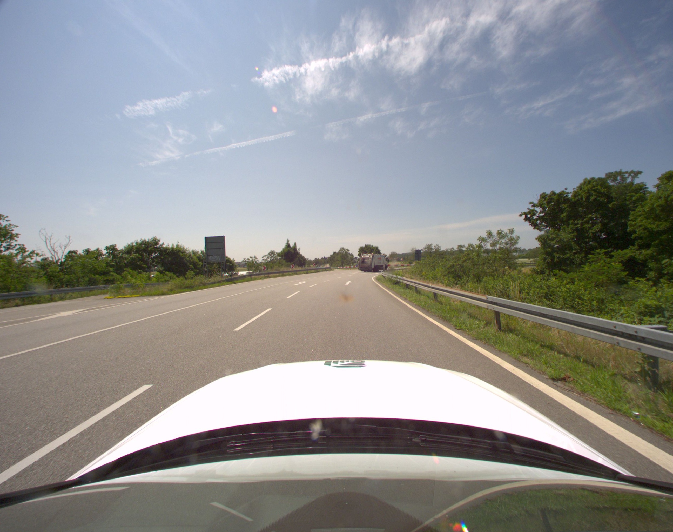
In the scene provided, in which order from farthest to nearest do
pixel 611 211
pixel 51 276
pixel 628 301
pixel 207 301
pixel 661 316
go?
1. pixel 611 211
2. pixel 51 276
3. pixel 207 301
4. pixel 628 301
5. pixel 661 316

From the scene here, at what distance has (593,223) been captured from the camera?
33.7 m

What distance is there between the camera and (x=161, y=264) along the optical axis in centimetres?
3729

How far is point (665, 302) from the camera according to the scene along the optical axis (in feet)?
19.4

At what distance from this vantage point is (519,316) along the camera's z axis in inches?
191

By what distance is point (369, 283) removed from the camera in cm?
2045

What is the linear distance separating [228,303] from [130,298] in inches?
297

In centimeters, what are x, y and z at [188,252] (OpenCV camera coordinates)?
(-2587, -200, 4252)

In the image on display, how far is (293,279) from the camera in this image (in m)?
28.4

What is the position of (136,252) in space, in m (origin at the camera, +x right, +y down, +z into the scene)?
(-27.46, -1.52, 33.71)

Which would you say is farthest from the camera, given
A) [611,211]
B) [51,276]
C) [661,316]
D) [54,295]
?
[611,211]

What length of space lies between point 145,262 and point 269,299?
119 feet

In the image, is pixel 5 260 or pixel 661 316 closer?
pixel 661 316

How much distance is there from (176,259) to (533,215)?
54.7 metres

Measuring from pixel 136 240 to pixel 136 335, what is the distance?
38266mm

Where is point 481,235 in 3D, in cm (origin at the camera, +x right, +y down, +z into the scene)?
(970, -198, 1738)

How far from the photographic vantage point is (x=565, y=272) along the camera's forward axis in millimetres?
8778

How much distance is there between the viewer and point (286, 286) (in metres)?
18.3

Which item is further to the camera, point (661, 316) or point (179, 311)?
point (179, 311)

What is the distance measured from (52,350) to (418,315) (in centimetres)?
827

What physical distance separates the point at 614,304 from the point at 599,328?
17.1 feet

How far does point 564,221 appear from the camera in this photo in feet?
130

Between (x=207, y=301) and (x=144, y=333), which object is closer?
(x=144, y=333)
